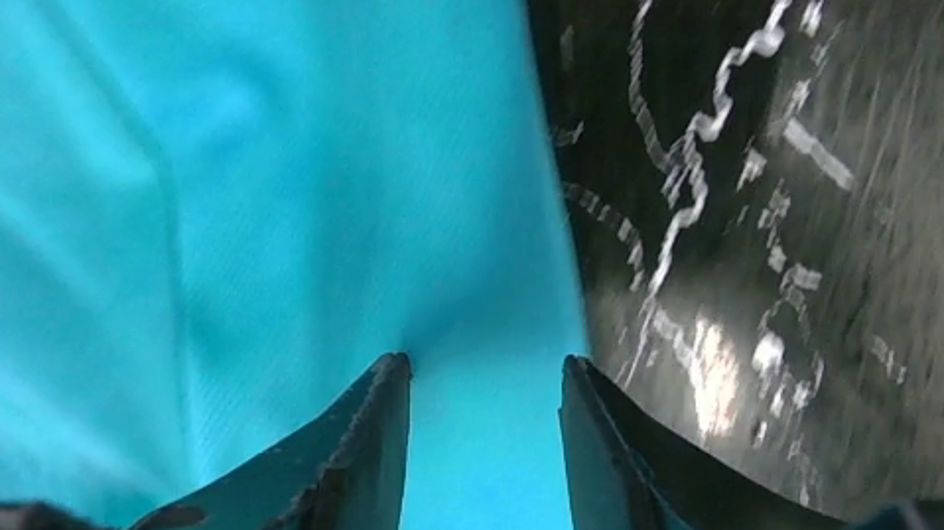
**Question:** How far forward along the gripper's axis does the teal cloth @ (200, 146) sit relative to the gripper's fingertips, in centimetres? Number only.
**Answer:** 4.3

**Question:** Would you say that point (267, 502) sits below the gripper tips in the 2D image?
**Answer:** yes

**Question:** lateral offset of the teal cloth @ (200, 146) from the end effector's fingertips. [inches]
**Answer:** left 2.3

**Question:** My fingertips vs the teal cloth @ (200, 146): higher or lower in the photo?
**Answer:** lower

